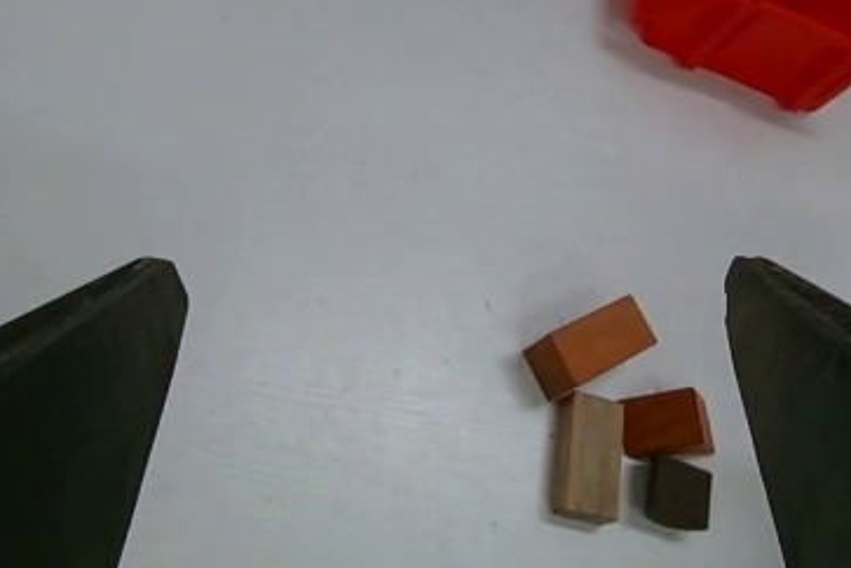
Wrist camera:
Would the centre of the photo get closer to the small dark brown block at (678, 501) if the small dark brown block at (678, 501) were nudged slightly rightward?
No
If a scanner read this picture from top to bottom, which of the small dark brown block at (678, 501) or the orange-brown block at (601, 339) would get scanned last?
The small dark brown block
After a pan to centre the orange-brown block at (601, 339) that goes twice as far as needed, on which side of centre does the orange-brown block at (601, 339) end up, right or left?
Left
